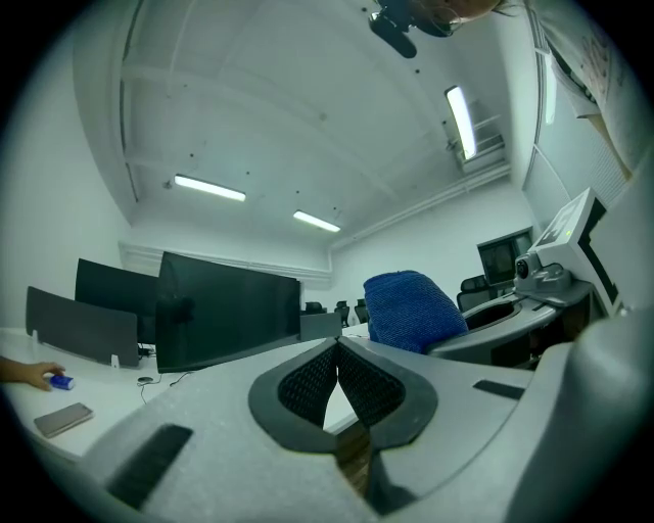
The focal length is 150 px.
lens-to-dark monitor screen seen at (230, 307) distance ... 0.5 m
